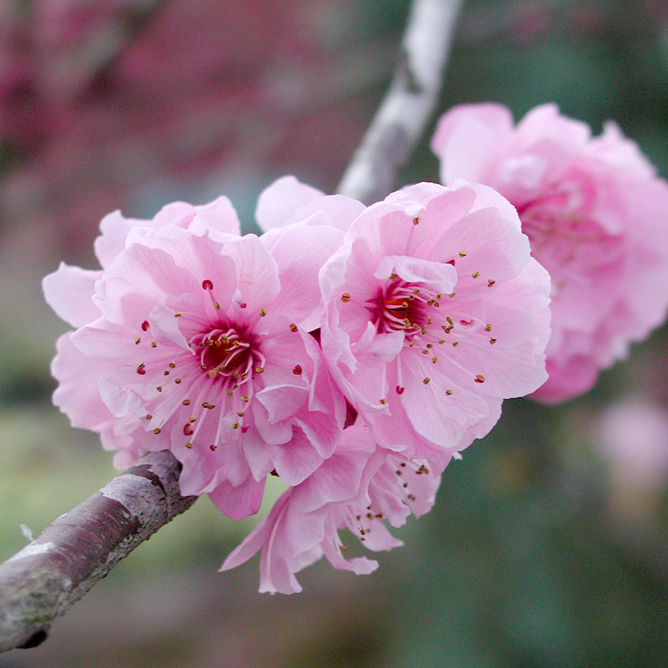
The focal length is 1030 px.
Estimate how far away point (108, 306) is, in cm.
13.0
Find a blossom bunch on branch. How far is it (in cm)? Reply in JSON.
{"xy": [307, 355], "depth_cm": 12.9}
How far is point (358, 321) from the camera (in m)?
0.13
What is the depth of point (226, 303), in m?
0.13
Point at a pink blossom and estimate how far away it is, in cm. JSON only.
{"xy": [200, 349], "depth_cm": 13.7}
